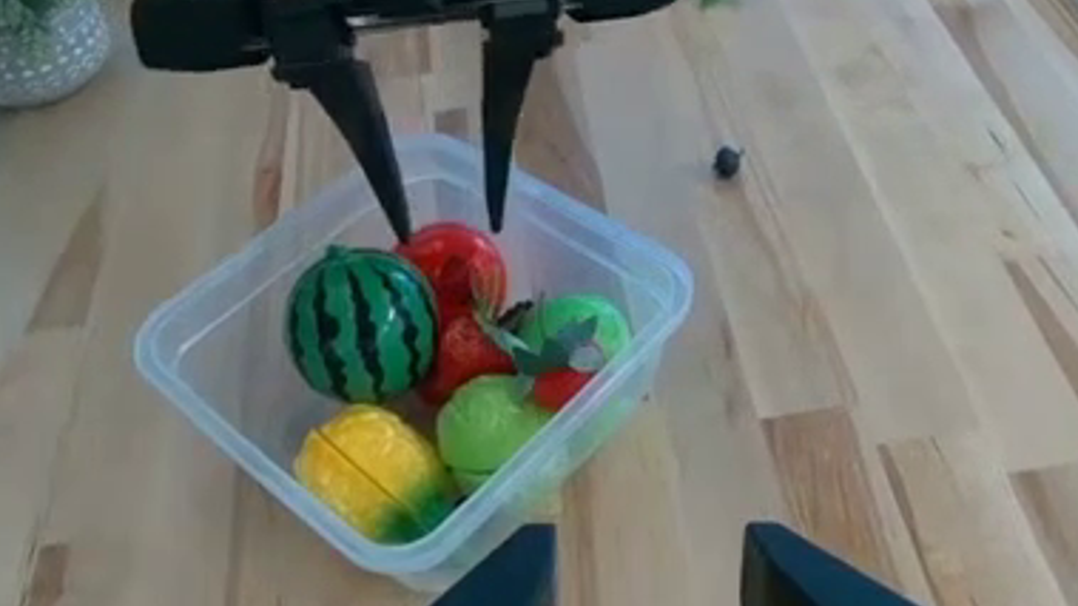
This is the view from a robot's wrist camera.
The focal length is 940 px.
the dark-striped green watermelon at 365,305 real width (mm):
57
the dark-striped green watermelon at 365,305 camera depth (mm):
370
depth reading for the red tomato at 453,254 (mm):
396
